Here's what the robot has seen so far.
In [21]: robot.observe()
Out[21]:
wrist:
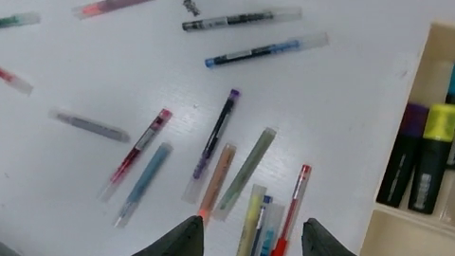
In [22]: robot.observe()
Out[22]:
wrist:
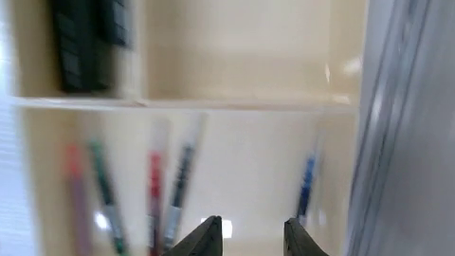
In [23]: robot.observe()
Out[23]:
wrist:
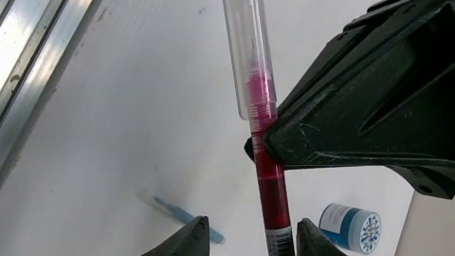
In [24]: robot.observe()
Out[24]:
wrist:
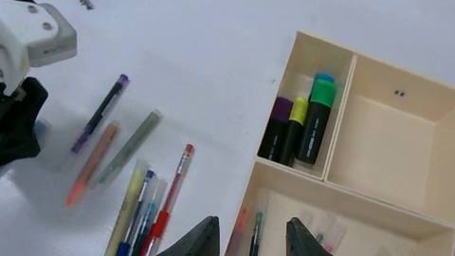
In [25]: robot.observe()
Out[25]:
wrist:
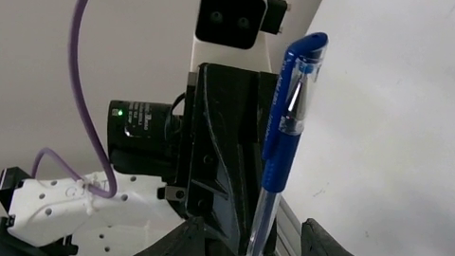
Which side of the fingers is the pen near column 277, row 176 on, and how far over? right 0.010 m
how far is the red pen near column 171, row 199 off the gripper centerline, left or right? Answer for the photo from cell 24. left 0.101 m
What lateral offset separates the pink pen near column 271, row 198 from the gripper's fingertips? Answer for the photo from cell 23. right 0.008 m
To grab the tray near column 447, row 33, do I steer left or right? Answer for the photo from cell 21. right
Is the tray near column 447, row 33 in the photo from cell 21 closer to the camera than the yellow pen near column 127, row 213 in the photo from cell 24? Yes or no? yes
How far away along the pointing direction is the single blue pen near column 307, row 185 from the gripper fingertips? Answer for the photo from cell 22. 0.133 m
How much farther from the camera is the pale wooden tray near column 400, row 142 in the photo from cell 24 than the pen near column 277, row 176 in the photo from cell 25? 0.341 m
